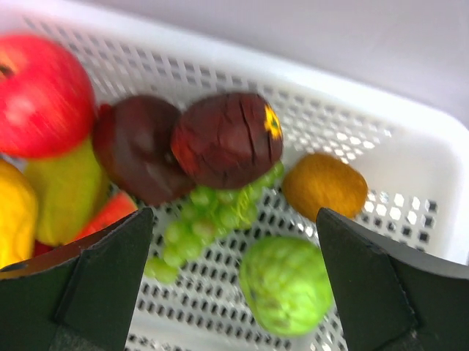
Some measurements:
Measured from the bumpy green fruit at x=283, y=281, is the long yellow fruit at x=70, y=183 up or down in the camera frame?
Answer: up
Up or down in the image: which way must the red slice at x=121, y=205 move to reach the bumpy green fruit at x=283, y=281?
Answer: down
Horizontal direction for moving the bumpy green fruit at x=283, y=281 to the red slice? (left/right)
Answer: left
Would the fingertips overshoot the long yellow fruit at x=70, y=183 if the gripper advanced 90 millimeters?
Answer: yes
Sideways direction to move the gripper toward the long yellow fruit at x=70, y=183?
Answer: left
